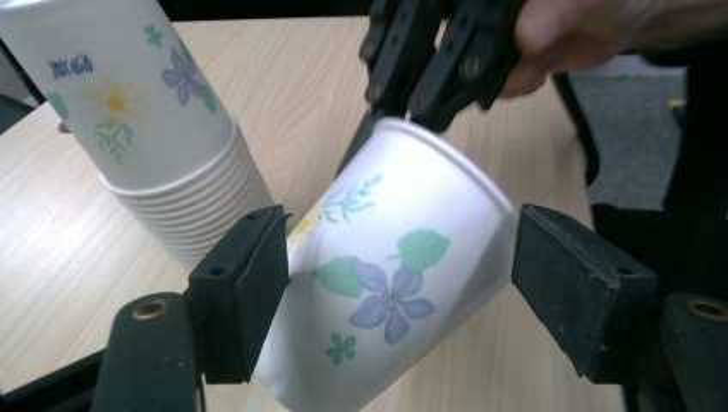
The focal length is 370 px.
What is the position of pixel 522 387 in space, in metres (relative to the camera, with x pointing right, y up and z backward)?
(0.083, -0.094, -0.190)

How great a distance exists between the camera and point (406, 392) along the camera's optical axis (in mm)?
195

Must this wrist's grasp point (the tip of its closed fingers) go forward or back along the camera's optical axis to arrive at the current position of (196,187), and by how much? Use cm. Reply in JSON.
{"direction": "forward", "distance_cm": 6.5}

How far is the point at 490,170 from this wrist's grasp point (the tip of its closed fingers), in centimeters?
20.4

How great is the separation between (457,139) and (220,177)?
0.682 feet

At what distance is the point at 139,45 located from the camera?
0.14 metres

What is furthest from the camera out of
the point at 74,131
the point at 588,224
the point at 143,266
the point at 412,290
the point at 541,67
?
the point at 143,266

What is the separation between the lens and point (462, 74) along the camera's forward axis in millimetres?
132

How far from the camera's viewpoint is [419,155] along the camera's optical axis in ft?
0.31

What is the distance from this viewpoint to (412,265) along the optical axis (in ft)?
0.29

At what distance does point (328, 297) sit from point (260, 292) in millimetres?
21

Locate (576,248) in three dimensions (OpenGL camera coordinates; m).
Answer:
(0.041, -0.008, -0.072)

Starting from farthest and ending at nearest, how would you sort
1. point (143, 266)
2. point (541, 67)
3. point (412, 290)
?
point (143, 266) > point (541, 67) > point (412, 290)

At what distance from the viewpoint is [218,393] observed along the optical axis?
8.09 inches

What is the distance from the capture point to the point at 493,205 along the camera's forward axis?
9.0 centimetres

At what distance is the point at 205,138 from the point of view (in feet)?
0.57

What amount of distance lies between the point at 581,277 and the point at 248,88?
0.42 meters

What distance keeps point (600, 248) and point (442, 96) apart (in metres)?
0.08

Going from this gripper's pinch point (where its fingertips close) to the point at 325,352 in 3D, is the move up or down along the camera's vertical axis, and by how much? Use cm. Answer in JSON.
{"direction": "down", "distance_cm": 3.0}

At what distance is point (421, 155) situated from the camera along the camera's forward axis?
3.74 inches

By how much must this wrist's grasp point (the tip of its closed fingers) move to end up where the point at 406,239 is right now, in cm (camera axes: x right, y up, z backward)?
(0.0, -0.2, 2.2)

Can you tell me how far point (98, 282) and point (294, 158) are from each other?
0.17 metres

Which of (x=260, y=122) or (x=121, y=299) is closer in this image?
(x=121, y=299)

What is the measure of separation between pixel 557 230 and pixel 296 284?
6.2 cm

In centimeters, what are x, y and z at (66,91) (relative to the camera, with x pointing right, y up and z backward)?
(-11.1, 4.3, -13.9)

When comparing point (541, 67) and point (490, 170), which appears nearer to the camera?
point (541, 67)

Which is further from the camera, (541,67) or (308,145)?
(308,145)
